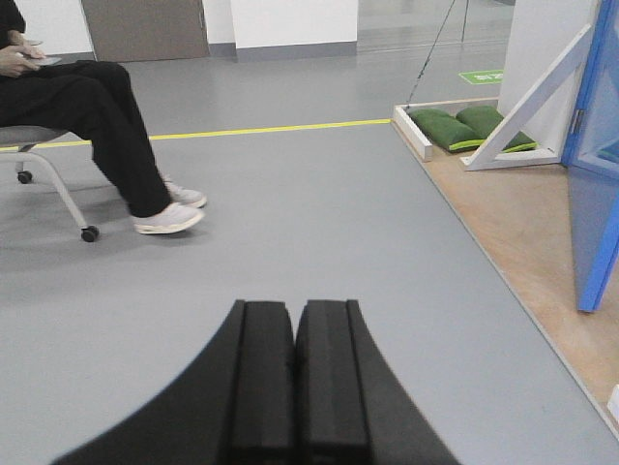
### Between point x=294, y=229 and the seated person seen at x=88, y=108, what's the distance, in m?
0.80 m.

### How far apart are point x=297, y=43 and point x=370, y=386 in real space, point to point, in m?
3.93 m.

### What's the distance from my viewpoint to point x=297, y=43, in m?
3.79 m.

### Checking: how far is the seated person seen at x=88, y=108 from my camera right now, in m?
1.52 m.

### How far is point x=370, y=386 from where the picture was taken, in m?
0.10 m.

